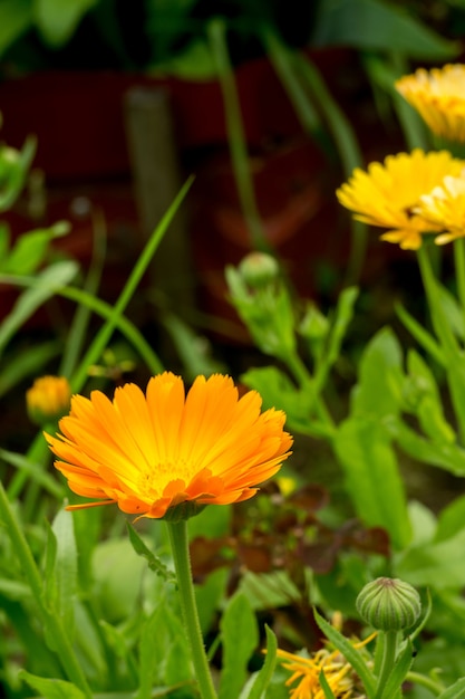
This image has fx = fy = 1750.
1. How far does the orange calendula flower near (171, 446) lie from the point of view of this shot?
43.8 cm
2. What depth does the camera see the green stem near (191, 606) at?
42.7 cm
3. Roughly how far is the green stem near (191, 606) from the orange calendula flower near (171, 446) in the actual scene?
4.1 cm
